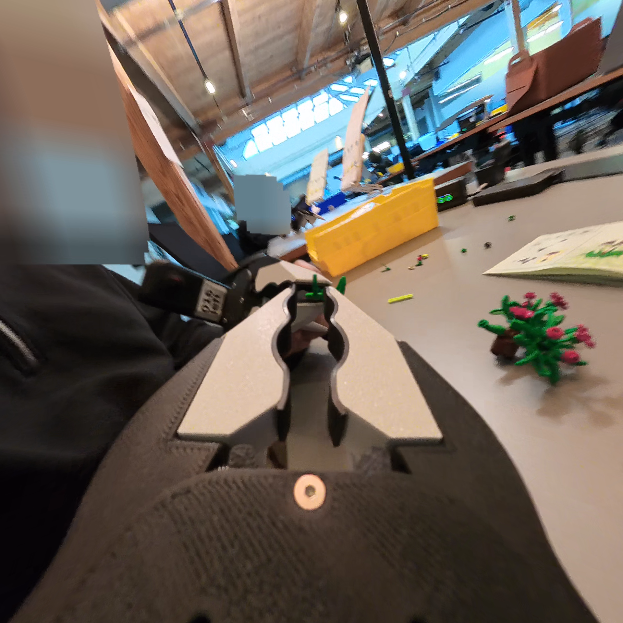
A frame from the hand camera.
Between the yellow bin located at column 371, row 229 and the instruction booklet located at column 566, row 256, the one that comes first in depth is the instruction booklet.
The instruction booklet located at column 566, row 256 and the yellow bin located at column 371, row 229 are 354 mm apart.
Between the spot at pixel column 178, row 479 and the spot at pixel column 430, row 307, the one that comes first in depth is the spot at pixel column 178, row 479.
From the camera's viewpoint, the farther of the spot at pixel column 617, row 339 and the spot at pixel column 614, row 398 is the spot at pixel column 617, row 339.
